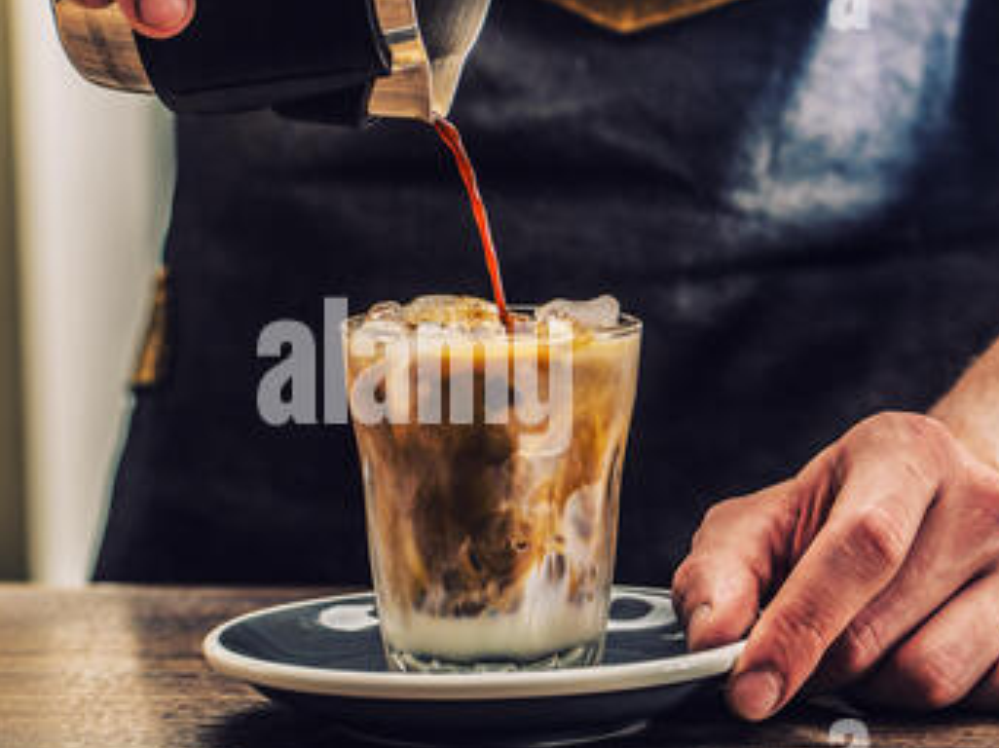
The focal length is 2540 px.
What is the depth value of the iced coffee in glass? (Unit: inches) Round it. Don't use digits.
Twenty-seven inches.
How far from the camera would you say the point at x=702, y=281 is? (Unit: inches) Round it. Don't use digits.
Thirty-seven inches.
Need depth of the point at x=533, y=1 from the camera. (Unit: inches) Round it. Don't use digits.
Thirty-eight inches.
How far off is the point at x=831, y=159 from whoever took this picture? (Unit: inches) Round it. Don't use digits.
Thirty-eight inches.
Along the viewing direction, how far away is the point at x=363, y=273? (Unit: inches) Round it. Don't use digits.
Thirty-eight inches.
